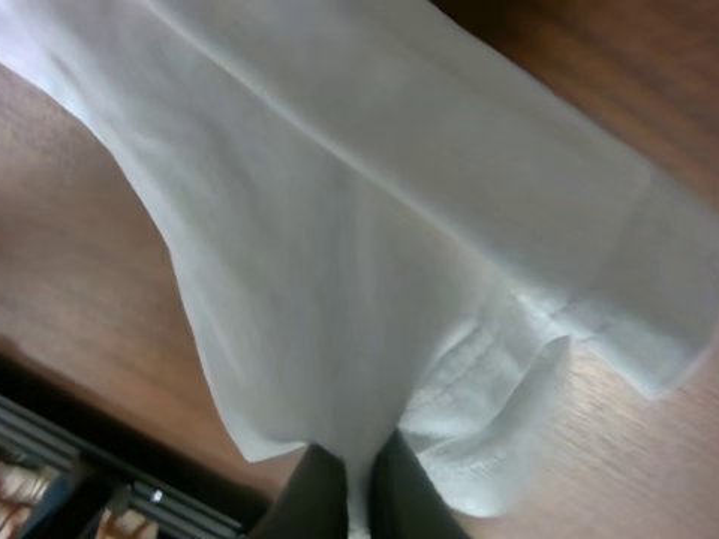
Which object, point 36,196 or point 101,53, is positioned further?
point 36,196

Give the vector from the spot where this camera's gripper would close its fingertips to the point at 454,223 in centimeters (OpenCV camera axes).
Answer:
(3.8, -5.3, 9.9)

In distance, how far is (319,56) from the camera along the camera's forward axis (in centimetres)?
18.1

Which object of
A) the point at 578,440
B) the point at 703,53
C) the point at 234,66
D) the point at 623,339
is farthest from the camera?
the point at 578,440

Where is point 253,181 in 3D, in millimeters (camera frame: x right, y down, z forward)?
(-44, -36, 201)

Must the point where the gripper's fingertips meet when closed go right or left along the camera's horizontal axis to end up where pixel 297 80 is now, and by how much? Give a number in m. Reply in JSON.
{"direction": "left", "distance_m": 0.023}

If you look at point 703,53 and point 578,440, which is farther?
point 578,440

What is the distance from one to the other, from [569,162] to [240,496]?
30.9 cm

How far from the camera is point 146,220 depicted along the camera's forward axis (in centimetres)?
24.8

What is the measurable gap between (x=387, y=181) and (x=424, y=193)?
0.051 feet

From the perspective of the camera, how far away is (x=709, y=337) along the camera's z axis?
0.203 metres

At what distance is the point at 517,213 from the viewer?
191 mm

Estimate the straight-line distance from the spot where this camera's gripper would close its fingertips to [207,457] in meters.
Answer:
0.279

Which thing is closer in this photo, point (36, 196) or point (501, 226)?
point (501, 226)

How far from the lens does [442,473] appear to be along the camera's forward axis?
0.274 m

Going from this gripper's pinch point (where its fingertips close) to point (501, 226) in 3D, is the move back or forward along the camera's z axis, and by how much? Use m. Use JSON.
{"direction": "forward", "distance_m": 0.098}

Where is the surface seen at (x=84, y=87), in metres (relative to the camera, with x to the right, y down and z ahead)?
(-0.120, -0.080, 0.211)

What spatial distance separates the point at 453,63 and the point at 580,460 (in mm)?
211

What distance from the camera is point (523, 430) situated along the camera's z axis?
0.823 ft

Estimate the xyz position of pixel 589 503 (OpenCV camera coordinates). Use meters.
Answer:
(0.129, 0.132, 0.272)

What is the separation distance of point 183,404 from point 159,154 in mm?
174

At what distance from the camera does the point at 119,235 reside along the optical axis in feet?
0.844

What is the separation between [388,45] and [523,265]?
0.100 meters

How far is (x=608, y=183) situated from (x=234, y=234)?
0.497 feet

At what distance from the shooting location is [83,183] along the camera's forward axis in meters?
0.246

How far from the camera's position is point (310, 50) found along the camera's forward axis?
7.14 inches

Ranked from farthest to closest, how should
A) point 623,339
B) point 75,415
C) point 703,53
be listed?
point 75,415 → point 623,339 → point 703,53
